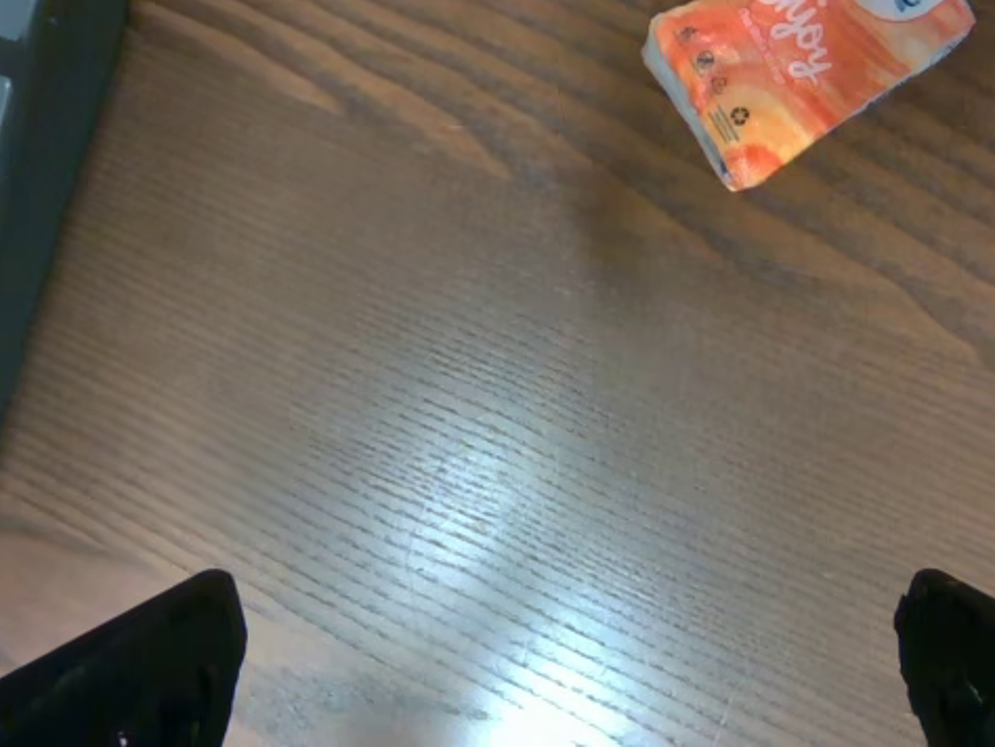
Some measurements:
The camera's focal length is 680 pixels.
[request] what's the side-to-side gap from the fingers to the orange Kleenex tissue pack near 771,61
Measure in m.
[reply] Probably 0.055 m to the right.
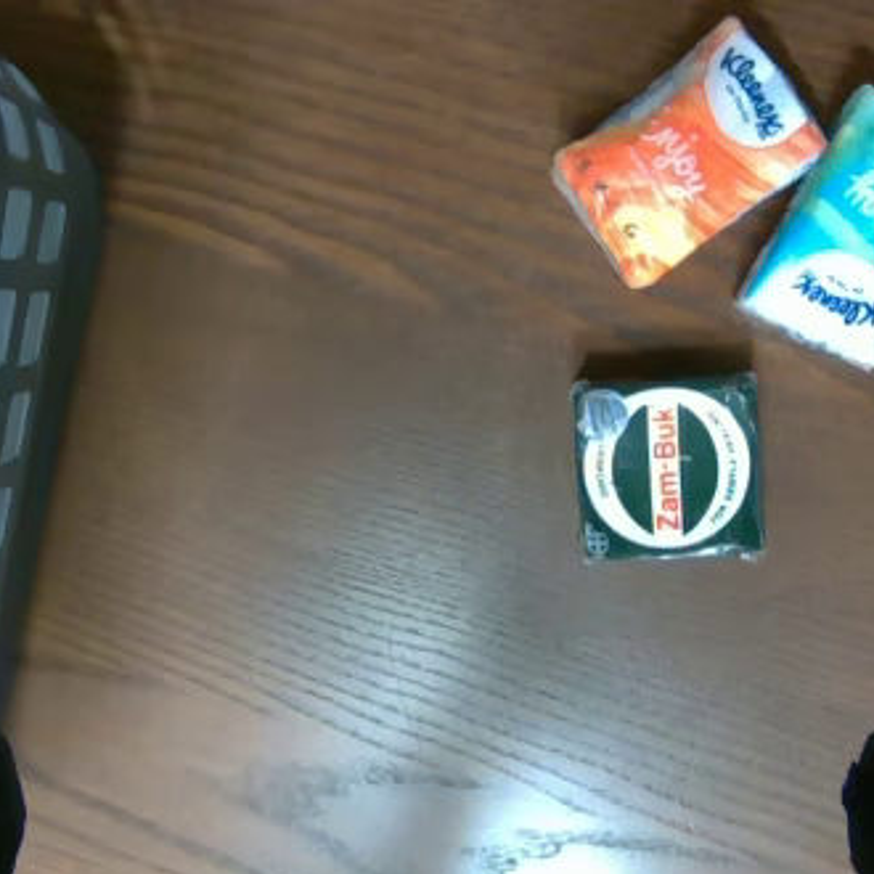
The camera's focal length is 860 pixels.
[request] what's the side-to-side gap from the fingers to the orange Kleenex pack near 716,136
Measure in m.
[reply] Probably 0.091 m to the right.
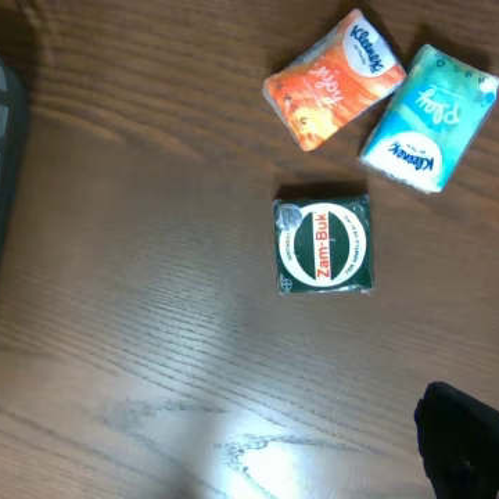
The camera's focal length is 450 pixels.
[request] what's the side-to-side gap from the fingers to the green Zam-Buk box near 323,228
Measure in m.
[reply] Probably 0.083 m to the right.
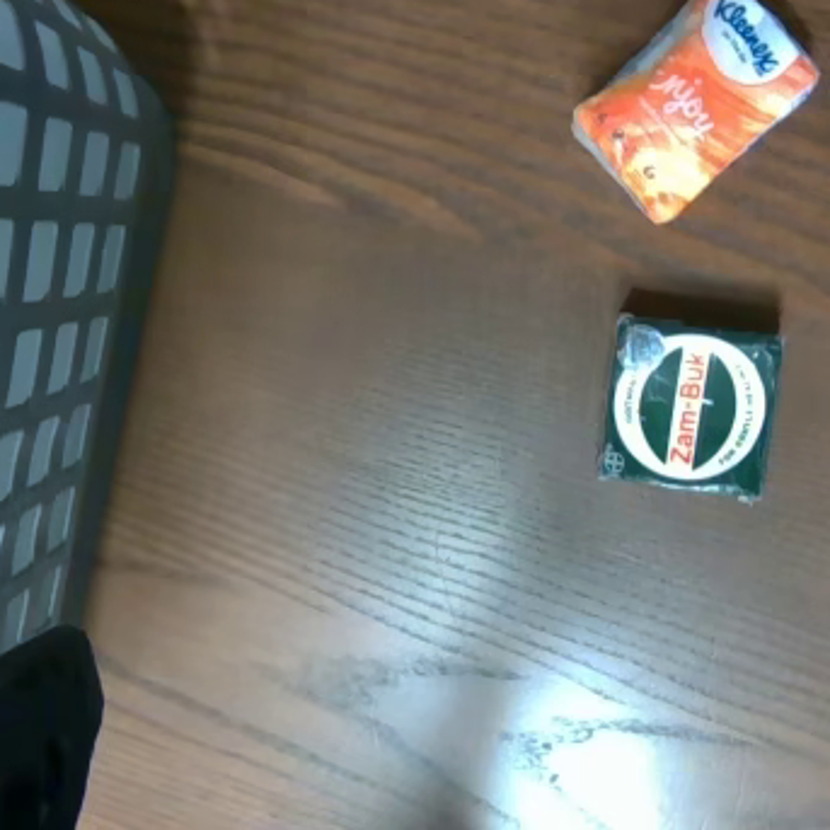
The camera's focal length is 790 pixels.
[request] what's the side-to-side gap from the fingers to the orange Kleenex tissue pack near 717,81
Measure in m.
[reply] Probably 0.086 m to the right.
